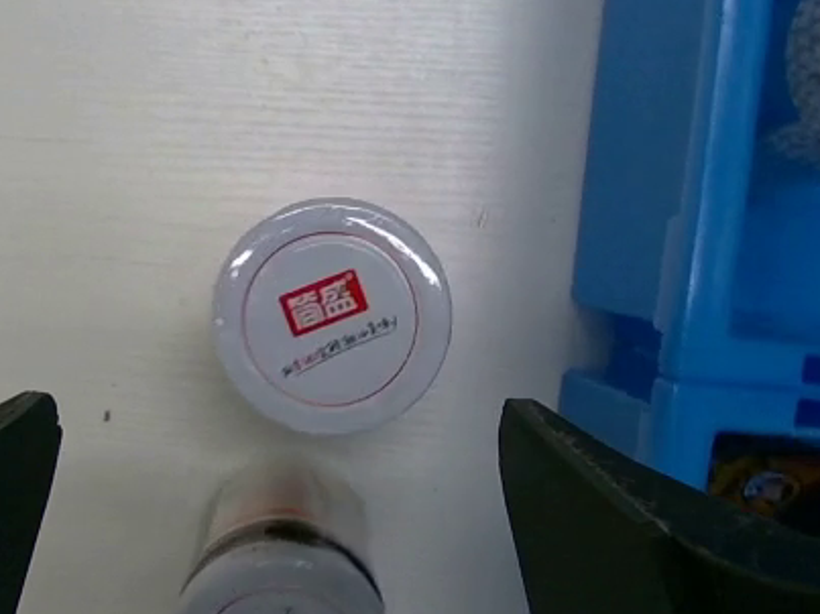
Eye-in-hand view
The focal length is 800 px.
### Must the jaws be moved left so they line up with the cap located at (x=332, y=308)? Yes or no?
no

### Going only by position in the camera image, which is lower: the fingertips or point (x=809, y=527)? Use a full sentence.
In the camera image, point (x=809, y=527) appears lower than the fingertips.

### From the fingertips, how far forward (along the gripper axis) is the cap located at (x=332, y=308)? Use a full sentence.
Along where the gripper points, the separation between its tips and the cap located at (x=332, y=308) is 49 millimeters.

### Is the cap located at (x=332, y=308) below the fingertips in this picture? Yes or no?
No.

